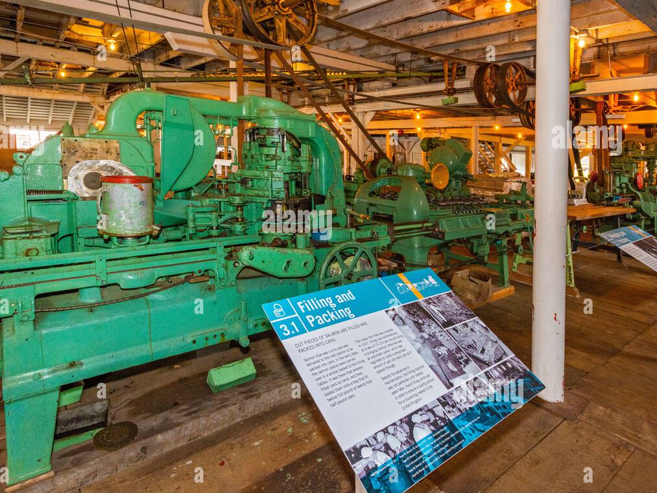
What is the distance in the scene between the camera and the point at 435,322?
174 centimetres

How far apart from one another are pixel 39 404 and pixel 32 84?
11.0 ft

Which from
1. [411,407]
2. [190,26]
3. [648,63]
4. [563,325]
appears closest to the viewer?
[411,407]

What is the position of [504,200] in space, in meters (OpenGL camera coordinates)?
(2.70, 0.71, -6.60)

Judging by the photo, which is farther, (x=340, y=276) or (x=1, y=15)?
(x=1, y=15)

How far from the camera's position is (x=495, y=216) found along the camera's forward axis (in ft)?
17.6

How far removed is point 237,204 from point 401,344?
67.2 inches

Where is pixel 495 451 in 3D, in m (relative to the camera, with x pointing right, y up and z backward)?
(0.96, -1.19, -2.43)

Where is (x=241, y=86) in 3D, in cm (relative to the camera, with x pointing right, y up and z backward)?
(-98, 178, -455)

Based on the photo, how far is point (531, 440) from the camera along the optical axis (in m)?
2.55

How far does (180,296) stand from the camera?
97.9 inches

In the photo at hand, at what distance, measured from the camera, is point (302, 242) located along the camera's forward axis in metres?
2.84

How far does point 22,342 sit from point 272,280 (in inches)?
60.6

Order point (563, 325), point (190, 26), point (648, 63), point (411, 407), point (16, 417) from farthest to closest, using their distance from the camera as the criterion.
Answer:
1. point (648, 63)
2. point (190, 26)
3. point (563, 325)
4. point (16, 417)
5. point (411, 407)

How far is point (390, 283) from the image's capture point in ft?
5.79

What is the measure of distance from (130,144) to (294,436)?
2118 mm

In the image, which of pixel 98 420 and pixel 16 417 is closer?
pixel 16 417

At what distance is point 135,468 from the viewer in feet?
7.29

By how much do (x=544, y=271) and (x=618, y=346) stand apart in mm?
1870

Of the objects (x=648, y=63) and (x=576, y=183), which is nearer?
(x=648, y=63)

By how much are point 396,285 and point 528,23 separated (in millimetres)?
5300

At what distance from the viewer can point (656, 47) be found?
6.90 m

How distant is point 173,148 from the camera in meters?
2.78
